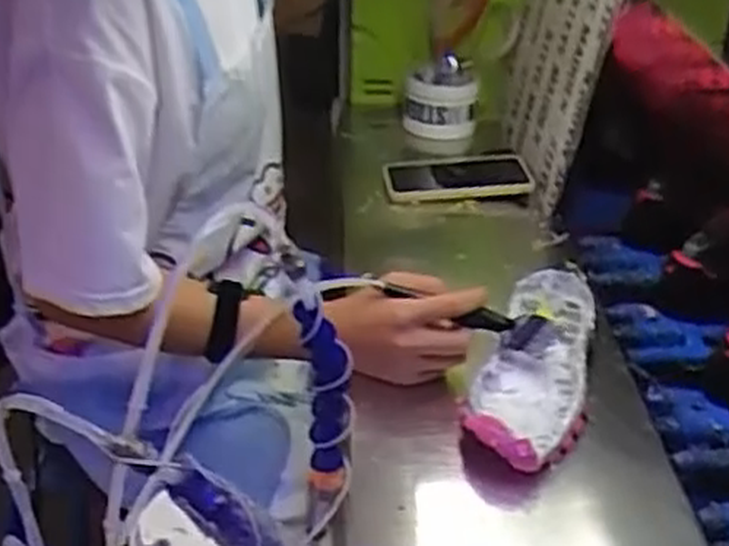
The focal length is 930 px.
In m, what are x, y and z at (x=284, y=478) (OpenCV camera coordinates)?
(-0.078, 0.200, 0.903)

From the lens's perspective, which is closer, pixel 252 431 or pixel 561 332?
pixel 561 332

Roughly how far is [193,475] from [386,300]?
314mm

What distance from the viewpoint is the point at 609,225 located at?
1.062 metres

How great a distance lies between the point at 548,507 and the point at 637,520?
6.2 cm

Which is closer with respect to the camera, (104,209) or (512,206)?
(104,209)

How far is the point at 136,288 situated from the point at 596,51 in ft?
1.737

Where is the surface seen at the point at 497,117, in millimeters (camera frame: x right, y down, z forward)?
(187, -219, 1303)

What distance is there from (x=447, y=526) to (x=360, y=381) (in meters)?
0.174

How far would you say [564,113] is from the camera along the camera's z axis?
39.53 inches

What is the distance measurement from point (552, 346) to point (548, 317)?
0.100 ft

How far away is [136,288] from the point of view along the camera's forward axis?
2.346 feet

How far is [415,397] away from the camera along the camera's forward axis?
0.782m

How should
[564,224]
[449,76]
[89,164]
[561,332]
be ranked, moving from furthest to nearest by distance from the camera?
[449,76] → [564,224] → [561,332] → [89,164]

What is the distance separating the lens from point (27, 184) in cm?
78.3

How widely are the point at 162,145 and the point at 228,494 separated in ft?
1.303

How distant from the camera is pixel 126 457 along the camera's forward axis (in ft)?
1.578

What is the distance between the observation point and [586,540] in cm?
63.4

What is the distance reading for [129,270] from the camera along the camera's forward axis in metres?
0.731

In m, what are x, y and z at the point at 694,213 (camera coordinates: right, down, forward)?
(0.371, -0.066, 1.039)

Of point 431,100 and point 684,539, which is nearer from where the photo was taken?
point 684,539

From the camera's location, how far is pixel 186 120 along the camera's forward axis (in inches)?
31.28

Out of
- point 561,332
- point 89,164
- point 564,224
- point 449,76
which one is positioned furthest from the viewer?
point 449,76
